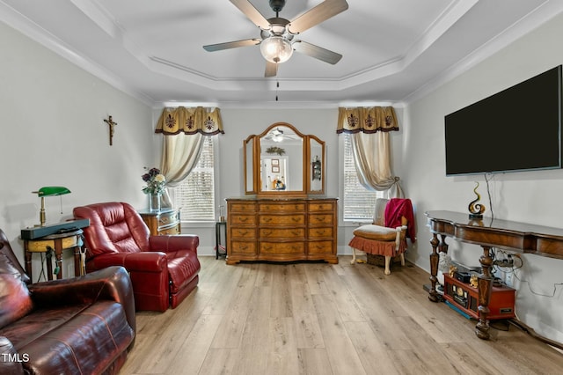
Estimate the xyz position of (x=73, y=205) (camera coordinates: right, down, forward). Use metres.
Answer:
(-2.22, 0.19, 2.95)

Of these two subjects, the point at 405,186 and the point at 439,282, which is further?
the point at 405,186

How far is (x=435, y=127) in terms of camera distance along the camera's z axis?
3.70 metres

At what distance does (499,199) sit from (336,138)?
2.57 m

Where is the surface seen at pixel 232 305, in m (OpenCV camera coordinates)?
(-0.51, 1.23, 2.88)

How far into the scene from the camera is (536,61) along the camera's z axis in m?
2.28

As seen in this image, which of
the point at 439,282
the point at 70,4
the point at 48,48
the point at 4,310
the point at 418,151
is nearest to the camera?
the point at 4,310

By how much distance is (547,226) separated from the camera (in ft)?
7.14

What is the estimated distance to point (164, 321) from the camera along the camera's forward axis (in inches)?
101

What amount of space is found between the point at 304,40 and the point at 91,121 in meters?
2.60

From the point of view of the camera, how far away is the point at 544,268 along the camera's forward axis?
7.30 feet

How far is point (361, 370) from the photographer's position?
1.89 m

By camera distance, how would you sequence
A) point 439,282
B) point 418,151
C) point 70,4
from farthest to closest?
point 418,151
point 439,282
point 70,4

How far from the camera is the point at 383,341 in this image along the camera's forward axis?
87.4 inches

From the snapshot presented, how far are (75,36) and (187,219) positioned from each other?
3041 mm

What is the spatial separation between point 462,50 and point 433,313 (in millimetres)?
2675

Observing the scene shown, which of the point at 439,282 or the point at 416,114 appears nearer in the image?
the point at 439,282

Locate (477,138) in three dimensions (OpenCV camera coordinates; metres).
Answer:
(1.97, -0.49, 2.77)

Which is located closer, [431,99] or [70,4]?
[70,4]

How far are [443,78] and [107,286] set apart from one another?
4141mm

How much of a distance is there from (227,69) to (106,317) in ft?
10.2

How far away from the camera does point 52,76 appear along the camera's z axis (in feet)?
8.75

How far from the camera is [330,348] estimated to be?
7.03 ft
